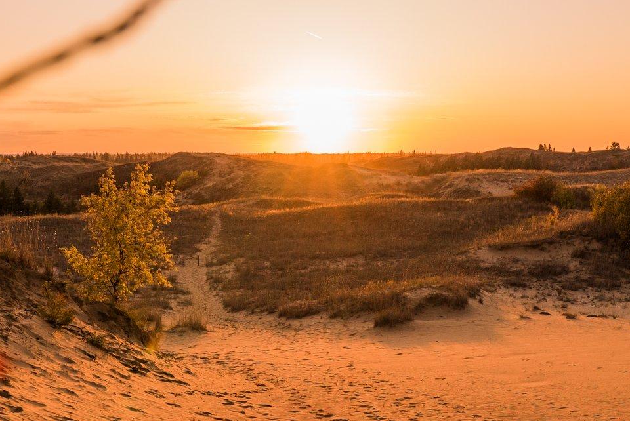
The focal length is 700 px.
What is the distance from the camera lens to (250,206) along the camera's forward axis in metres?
34.6

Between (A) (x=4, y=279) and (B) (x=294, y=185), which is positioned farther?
(B) (x=294, y=185)

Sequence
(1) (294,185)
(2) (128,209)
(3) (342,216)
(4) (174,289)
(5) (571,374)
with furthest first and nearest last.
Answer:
(1) (294,185)
(3) (342,216)
(4) (174,289)
(2) (128,209)
(5) (571,374)

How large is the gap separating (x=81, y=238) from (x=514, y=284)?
1551 cm

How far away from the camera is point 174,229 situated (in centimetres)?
3013

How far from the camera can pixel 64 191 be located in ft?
161

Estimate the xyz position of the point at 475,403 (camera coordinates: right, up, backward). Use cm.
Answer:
(241, -295, -1098)

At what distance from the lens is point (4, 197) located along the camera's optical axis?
1506 inches

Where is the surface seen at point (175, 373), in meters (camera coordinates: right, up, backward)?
(-2.26, -2.63, -11.15)

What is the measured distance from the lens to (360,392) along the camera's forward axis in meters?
11.5

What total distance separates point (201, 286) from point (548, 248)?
1088 centimetres

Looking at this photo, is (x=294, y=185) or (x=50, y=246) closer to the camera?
(x=50, y=246)

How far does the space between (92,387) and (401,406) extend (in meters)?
4.62

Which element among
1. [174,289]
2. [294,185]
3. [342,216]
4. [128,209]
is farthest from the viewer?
[294,185]

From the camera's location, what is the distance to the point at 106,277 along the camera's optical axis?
605 inches

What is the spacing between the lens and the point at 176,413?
883cm

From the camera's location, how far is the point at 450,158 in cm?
6104

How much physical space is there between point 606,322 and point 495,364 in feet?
16.6

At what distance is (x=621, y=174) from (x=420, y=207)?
21.5 metres

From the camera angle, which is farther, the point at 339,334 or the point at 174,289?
the point at 174,289

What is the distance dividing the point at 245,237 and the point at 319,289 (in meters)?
8.03

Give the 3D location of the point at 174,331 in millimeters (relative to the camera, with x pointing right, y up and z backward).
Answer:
(-3439, -2950, -16826)

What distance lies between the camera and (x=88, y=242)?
25.3 metres
